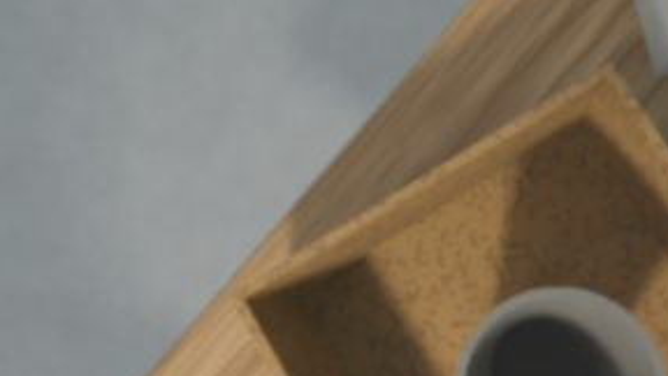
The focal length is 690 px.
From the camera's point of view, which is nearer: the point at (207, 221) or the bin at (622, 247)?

The bin at (622, 247)

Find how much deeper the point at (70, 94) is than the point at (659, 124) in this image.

87.2 cm

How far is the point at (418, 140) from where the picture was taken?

31.1 cm

